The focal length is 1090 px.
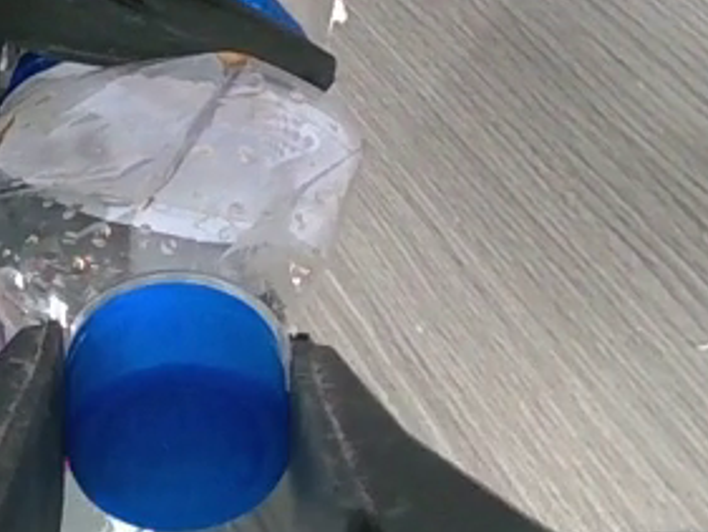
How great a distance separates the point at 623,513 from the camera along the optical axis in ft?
1.06

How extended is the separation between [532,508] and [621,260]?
0.262 ft

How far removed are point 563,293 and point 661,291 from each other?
0.103ft

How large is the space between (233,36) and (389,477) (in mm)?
134

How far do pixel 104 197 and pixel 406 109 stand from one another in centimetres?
24.6

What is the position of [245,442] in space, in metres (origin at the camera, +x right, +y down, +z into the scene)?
(-0.014, 0.022, 0.135)

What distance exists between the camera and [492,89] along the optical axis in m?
0.37

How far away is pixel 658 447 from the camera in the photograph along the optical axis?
0.32 meters

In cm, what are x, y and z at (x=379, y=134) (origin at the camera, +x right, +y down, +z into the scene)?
(0.8, -4.8, 40.1)

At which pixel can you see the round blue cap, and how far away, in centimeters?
(180,404), 13.1 centimeters

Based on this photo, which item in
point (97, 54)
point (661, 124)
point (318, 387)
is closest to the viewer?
point (318, 387)

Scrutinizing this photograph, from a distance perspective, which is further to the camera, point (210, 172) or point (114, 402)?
point (210, 172)

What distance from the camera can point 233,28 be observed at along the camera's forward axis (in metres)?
0.21

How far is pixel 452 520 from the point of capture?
3.34 inches

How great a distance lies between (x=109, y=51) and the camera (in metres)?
0.20

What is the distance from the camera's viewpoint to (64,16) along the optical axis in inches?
7.43

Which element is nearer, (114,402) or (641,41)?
(114,402)

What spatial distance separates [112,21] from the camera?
19.3 cm
